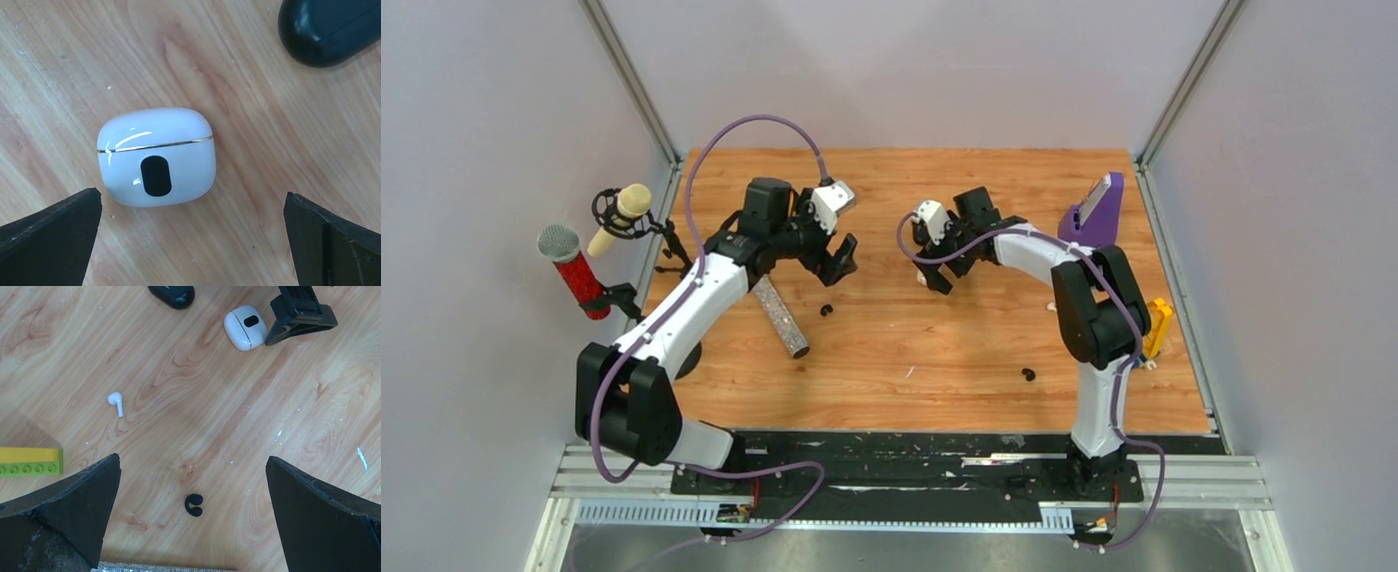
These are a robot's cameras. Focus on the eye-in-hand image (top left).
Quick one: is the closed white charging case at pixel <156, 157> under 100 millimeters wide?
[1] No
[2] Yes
[2]
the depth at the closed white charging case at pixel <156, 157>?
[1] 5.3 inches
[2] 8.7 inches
[1]
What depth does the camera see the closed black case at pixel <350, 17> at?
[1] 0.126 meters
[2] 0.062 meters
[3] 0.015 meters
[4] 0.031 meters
[1]
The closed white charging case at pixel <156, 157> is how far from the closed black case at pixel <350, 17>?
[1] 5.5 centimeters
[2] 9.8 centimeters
[2]
